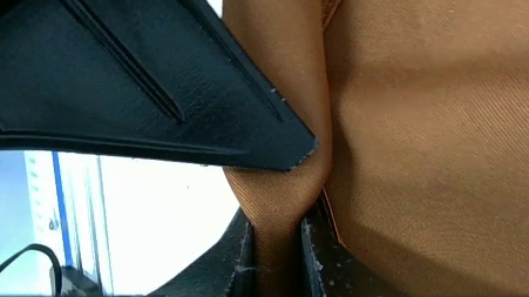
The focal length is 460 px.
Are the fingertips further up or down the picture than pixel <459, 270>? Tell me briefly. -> The fingertips are further up in the picture.
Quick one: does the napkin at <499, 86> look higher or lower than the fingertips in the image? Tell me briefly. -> The napkin at <499, 86> is higher in the image.
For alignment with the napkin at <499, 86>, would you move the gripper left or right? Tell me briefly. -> The side of the gripper that the napkin at <499, 86> is on is the right.
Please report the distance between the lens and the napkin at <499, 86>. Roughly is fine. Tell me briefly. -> The distance between the lens and the napkin at <499, 86> is 11 centimeters.
